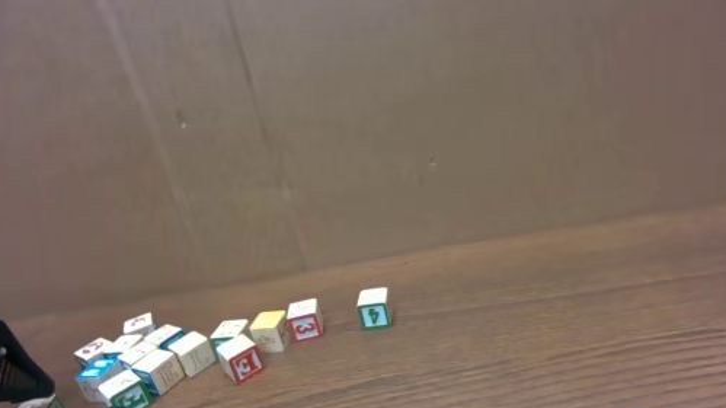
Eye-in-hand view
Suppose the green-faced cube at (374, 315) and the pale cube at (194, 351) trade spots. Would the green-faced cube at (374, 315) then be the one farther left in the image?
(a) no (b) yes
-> (b)
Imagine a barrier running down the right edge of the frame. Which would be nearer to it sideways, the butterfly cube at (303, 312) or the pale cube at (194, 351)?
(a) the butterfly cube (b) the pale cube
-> (a)
